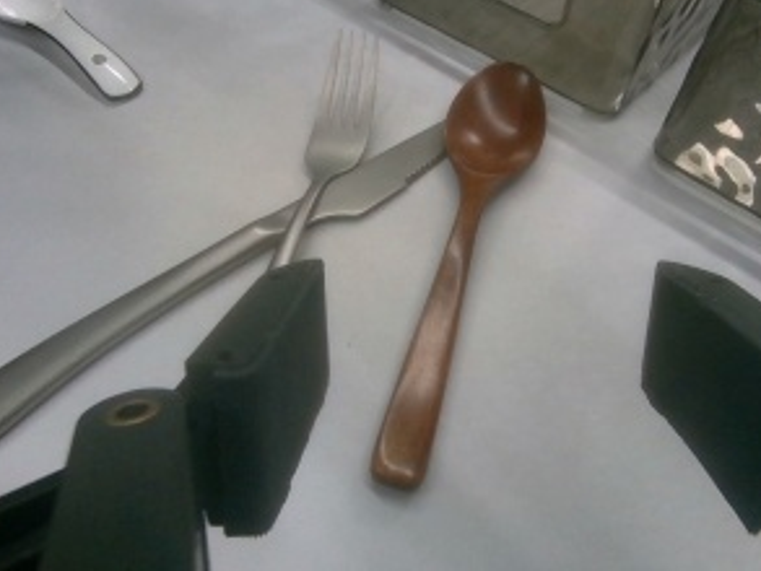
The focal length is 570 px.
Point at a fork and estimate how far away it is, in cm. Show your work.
Position in the image: (346, 107)
Edges: (307, 148), (357, 163)
Size in pixels = sqrt((357 - 307)**2 + (163 - 148)**2) = 52 px
Real size ~ 2.2 cm
Distance from the camera = focal length * real size / size in pixels = 570 * 2.2 / 52 = 24.1 cm
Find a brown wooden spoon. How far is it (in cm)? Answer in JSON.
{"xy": [494, 125], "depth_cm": 22.4}
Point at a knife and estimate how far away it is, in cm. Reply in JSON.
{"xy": [24, 382], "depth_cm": 16.6}
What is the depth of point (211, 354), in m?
0.070
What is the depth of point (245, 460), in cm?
6.8
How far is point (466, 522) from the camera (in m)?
0.154
